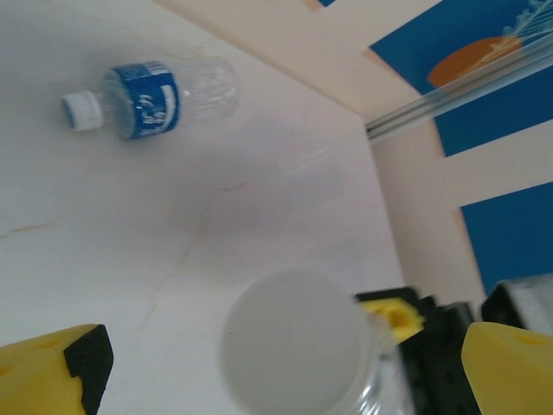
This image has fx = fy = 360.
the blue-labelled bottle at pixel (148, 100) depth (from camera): 304 millimetres
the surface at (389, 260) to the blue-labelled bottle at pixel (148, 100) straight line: 550 millimetres
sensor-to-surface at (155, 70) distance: 313 millimetres
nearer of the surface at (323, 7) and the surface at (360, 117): The surface at (323, 7)
